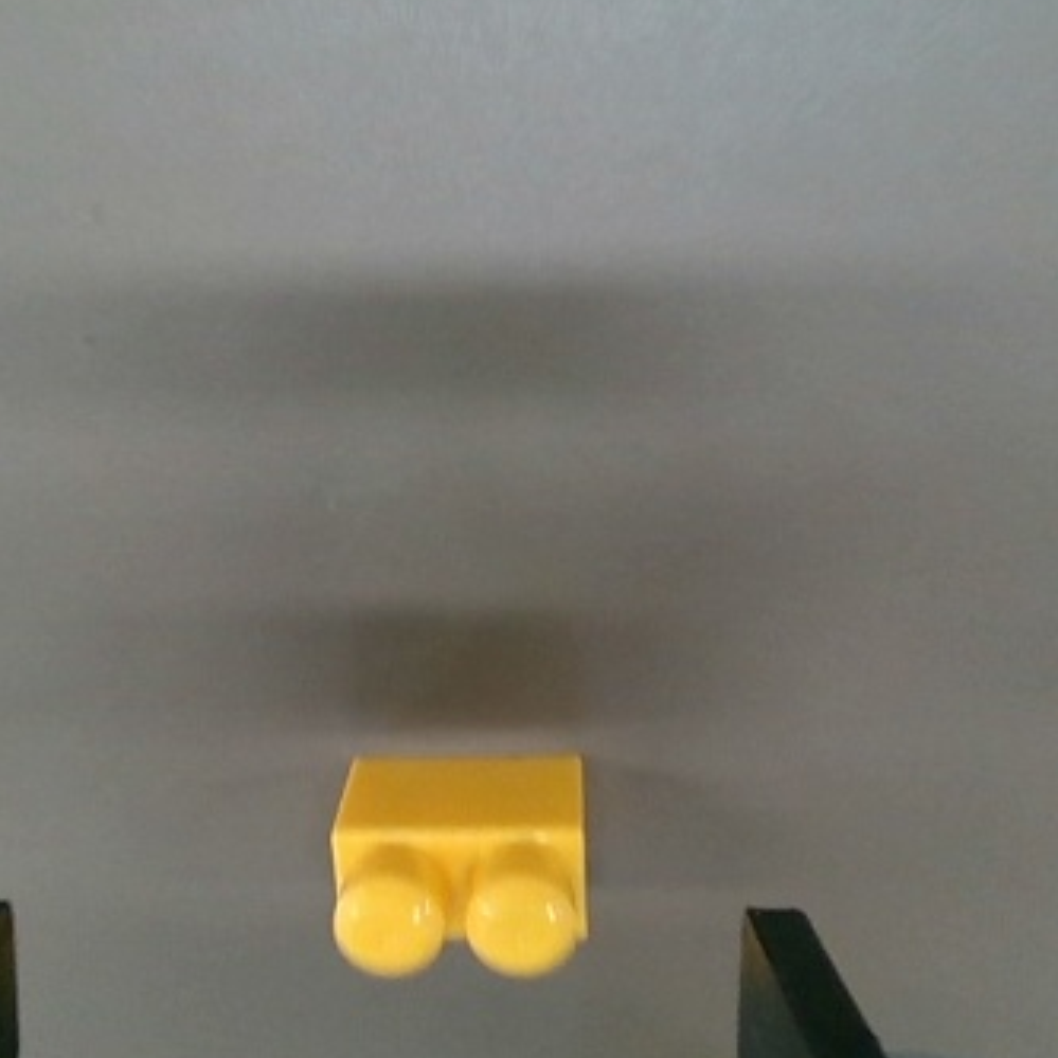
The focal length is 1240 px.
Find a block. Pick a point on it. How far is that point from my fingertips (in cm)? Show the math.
Where the fingertips would meet: at (383, 936), depth ≈ 16.4 cm
Block: at (446, 846), depth ≈ 29.5 cm
Ahead = object depth - fingertip depth = 29.5 - 16.4 = 13.1 cm
Right of the fingertips ≈ 0.7 cm
Down from the fingertips ≈ 2.8 cm
Distance = √(ahead² + right² + down²) = √(13.1² + 0.7² + 2.8²) = 13.4 cm
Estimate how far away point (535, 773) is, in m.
0.322
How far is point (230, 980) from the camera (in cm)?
35.6
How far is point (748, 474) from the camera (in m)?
0.304
